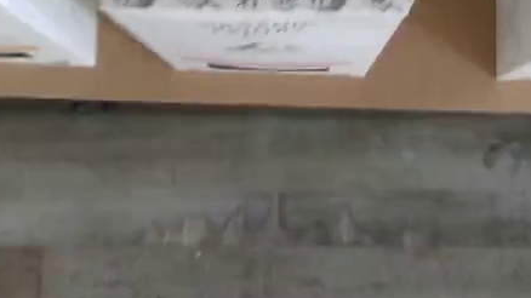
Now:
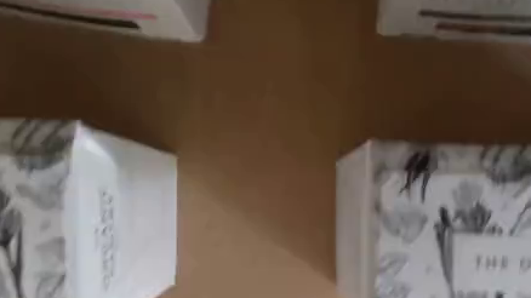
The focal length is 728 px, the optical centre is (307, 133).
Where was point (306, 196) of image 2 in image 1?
[469, 7]
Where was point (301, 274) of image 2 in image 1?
[465, 69]
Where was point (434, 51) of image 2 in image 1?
out of view
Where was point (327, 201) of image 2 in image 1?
[487, 11]
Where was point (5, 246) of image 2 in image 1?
out of view
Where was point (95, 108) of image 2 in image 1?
out of view
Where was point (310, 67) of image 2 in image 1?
out of view
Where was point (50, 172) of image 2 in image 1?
out of view
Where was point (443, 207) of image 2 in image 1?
out of view
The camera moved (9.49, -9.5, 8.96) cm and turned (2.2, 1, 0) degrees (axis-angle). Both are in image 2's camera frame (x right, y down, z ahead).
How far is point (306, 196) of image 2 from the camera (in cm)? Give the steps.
Same point in image 1: (469, 7)
Lens distortion: small
Corrected for the turn = (469, 7) rotated by (-2.2, -1, 0) degrees = (455, 36)
Disparity in y = 36 - 196 = -160 px
Pixels from centre = 36 - 133 = -97 px
Depth = (focal length · move down - pixels from centre · move ahead) / disparity = (728 · (-9.5) - (-97) · 8.96) / (-160) = (-6916 - (-869.12)) / (-160) = -6046.88 / (-160) = 37.8 cm
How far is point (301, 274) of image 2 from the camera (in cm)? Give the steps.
Same point in image 1: (465, 69)
Lens distortion: small
Corrected for the turn = (465, 69) rotated by (-2.2, -1, 0) degrees = (451, 97)
Disparity in y = 97 - 274 = -177 px
Pixels from centre = 97 - 133 = -36 px
Depth = (focal length · move down - pixels from centre · move ahead) / disparity = (728 · (-9.5) - (-36) · 8.96) / (-177) = (-6916 - (-322.56)) / (-177) = -6593.44 / (-177) = 37.3 cm
